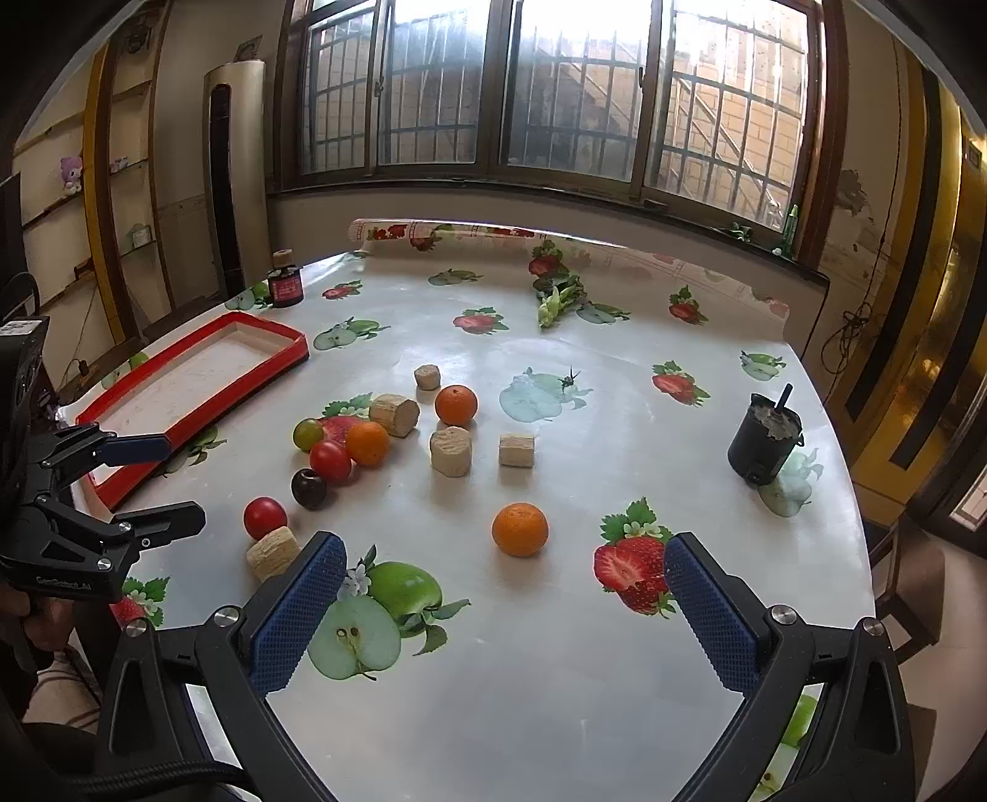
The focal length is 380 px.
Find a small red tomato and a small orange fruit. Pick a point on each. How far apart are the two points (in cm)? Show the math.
Small red tomato: pixel (265, 516), depth ≈ 20.8 cm
Small orange fruit: pixel (368, 441), depth ≈ 26.9 cm
Offset across the image ≈ 7.3 cm
Depth offset = 26.9 − 20.8 = 6.1 cm
Straight-line distance = √(offset across the image² + depth offset²) = √(7.3² + 6.1²) = 9.5 cm
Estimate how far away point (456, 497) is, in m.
0.270
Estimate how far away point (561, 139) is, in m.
1.230
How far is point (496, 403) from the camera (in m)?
0.358
